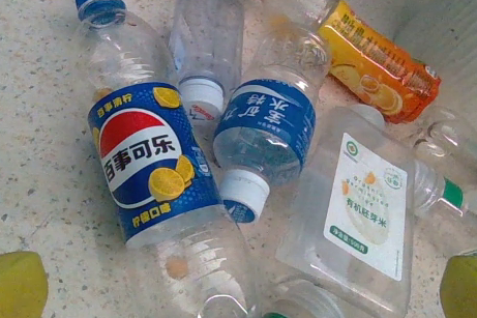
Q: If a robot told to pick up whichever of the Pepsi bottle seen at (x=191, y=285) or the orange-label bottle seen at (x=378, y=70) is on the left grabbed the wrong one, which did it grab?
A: the orange-label bottle
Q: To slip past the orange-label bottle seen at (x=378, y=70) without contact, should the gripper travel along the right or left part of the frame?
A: left
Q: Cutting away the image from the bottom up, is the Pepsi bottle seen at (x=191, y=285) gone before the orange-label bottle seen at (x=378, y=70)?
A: yes
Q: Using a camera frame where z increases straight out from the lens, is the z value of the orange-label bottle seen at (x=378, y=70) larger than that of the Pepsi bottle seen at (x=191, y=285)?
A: yes
